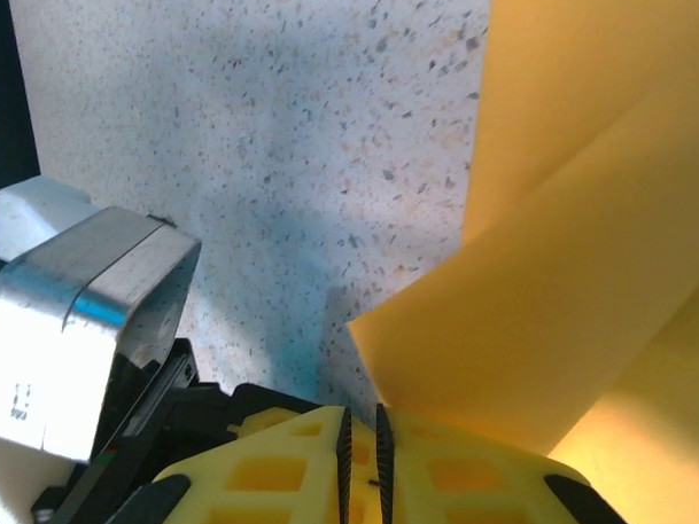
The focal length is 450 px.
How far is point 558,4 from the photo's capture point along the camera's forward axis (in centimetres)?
8.8

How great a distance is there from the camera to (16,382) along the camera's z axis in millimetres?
94

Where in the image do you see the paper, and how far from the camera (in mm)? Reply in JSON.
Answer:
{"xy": [562, 304], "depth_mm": 85}

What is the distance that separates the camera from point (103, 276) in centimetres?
8.9

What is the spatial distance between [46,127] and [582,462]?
1.777 feet

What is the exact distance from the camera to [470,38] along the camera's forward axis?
4.07 inches

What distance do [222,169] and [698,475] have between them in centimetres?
19.0

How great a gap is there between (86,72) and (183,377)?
0.891 ft

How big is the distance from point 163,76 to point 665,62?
0.731 feet

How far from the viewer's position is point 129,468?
116mm

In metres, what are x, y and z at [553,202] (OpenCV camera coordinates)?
(0.038, -0.011, 0.083)

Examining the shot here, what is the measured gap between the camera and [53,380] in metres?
0.093

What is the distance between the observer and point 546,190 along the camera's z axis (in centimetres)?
8.5

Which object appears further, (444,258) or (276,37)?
(276,37)

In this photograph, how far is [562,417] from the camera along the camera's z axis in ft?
0.297

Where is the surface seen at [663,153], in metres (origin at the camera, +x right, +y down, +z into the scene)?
(0.052, -0.018, 0.073)

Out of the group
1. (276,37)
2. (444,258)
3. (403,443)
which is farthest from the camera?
(276,37)

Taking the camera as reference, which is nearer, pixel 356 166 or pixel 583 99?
pixel 583 99
